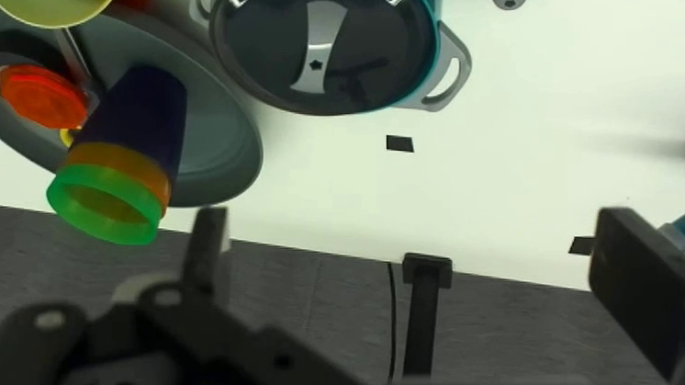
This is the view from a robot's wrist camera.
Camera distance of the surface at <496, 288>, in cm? Around 116.1 cm.
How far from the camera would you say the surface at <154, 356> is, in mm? Close to 109 mm.
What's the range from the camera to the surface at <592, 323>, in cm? Close to 114.0 cm.
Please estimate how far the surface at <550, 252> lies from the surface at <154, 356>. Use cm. I'd say 55.2 cm.
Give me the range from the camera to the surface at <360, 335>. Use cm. 102.2 cm, roughly.
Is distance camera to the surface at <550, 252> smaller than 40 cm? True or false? false
